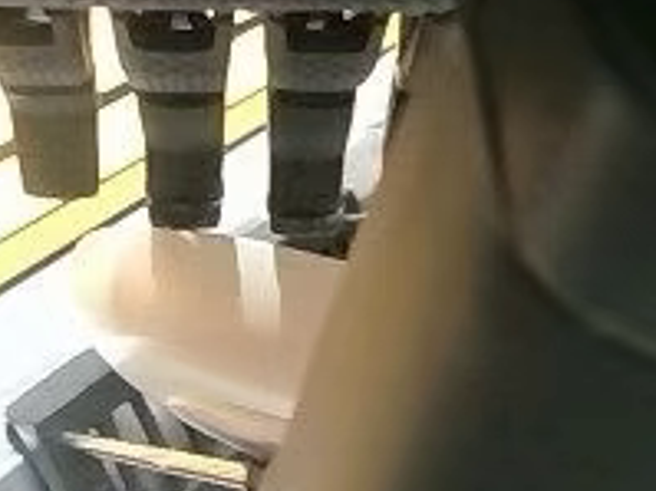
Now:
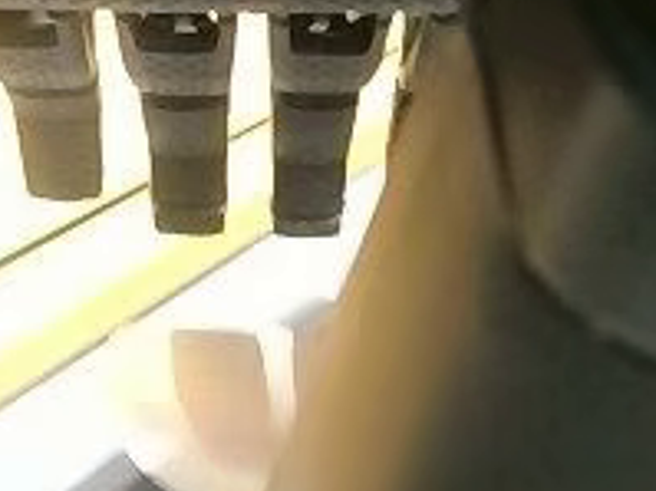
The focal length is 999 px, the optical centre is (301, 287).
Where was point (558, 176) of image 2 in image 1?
on the gripper
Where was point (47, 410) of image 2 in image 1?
out of view
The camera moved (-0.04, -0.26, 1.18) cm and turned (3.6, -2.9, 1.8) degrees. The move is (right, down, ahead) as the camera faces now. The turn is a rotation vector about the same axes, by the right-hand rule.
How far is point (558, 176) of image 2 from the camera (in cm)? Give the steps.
Match in image 1: it moves with the camera, so can't triangulate
Depth by eye ≈ 5.1 cm
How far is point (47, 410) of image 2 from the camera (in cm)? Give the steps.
Match in image 1: out of view, so can't triangulate
Depth by eye ≈ 42.7 cm
